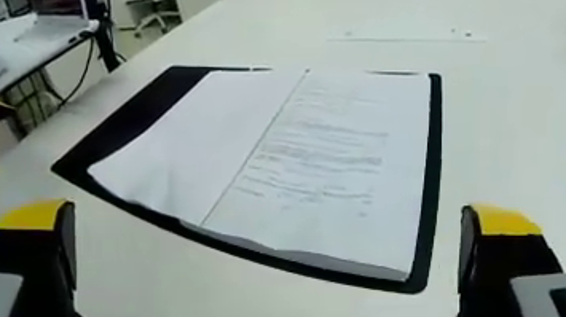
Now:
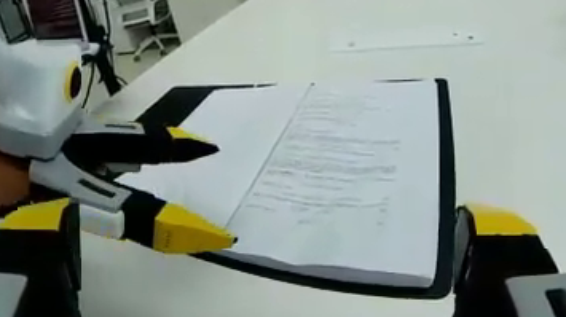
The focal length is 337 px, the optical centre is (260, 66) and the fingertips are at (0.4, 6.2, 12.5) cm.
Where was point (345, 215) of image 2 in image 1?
[329, 204]
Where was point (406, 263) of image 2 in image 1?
[384, 256]
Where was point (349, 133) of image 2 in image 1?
[340, 122]
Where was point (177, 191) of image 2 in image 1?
[167, 171]
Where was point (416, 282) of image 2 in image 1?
[393, 275]
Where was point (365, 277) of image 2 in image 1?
[344, 267]
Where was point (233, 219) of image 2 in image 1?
[221, 200]
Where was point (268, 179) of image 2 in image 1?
[257, 163]
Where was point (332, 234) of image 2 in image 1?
[316, 222]
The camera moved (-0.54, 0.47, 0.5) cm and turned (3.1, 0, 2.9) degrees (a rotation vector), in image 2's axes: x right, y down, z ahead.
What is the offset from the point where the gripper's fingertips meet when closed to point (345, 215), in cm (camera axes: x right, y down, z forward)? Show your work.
Match in image 1: (329, 204)
Lens distortion: too large to triangulate
Estimated depth ≈ 26.2 cm
Right of the camera ≈ 7.3 cm
Down from the camera ≈ 12.8 cm
From the fingertips = (right, down, depth) − fingertips = (7.3, 12.8, 26.2) − (0.4, 6.2, 12.5) = (6.9, 6.6, 13.7) cm
Between the fingers? no
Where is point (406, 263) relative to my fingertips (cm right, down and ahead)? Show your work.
Match in image 1: (384, 256)
Lens distortion: too large to triangulate
Estimated depth ≈ 19.9 cm
Right of the camera ≈ 10.7 cm
Down from the camera ≈ 14.5 cm
From the fingertips = (right, down, depth) − fingertips = (10.7, 14.5, 19.9) − (0.4, 6.2, 12.5) = (10.3, 8.3, 7.4) cm
Between the fingers? no
